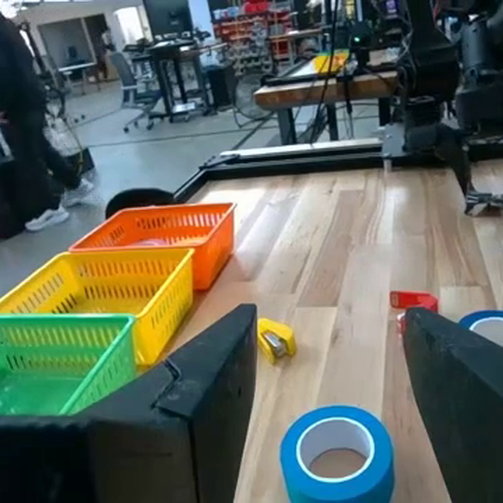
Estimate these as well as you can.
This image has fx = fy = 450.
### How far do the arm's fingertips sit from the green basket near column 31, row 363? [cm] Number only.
35

